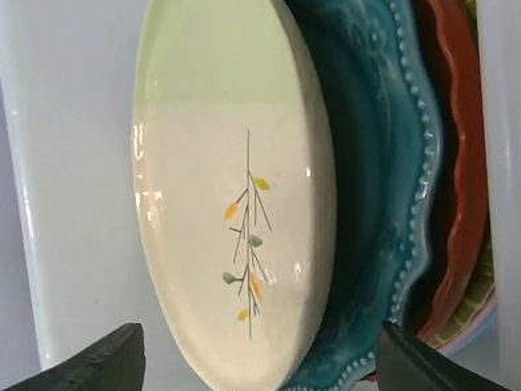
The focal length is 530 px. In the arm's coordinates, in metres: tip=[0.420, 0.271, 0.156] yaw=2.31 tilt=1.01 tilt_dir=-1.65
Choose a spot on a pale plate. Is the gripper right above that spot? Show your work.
Pale plate: pixel (232, 144)
Going straight down, the gripper lands at: (373, 301)
Offset right in the image ≈ -0.078 m
Offset up in the image ≈ 0.054 m
Image right, in the arm's axes = (cos(yaw), sin(yaw)) = (cos(2.31), sin(2.31)) = (-0.674, 0.739)
Image up, in the arm's axes = (-sin(yaw), cos(yaw)) = (-0.739, -0.674)
Move = offset right · image right + offset up · image up = -0.078 · (-0.674, 0.739) + 0.054 · (-0.739, -0.674) = (0.013, -0.094) m
Goal = tip + move = (0.420, 0.271) + (0.013, -0.094) = (0.433, 0.177) m
Length of the move = √(0.013² + (-0.094)²) = 0.095 m
Lined up (within 0.02 m)? 0.095 ≥ 0.02, so no
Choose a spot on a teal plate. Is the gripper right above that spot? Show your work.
Teal plate: pixel (351, 11)
Going straight down, the gripper lands at: (373, 301)
Offset right in the image ≈ -0.014 m
Offset up in the image ≈ 0.098 m
Image right, in the arm's axes = (cos(yaw), sin(yaw)) = (cos(2.31), sin(2.31)) = (-0.674, 0.739)
Image up, in the arm's axes = (-sin(yaw), cos(yaw)) = (-0.739, -0.674)
Move = offset right · image right + offset up · image up = -0.014 · (-0.674, 0.739) + 0.098 · (-0.739, -0.674) = (-0.063, -0.076) m
Goal = tip + move = (0.420, 0.271) + (-0.063, -0.076) = (0.357, 0.195) m
Length of the move = √((-0.063)² + (-0.076)²) = 0.099 m
Lined up (within 0.02 m)? 0.099 ≥ 0.02, so no
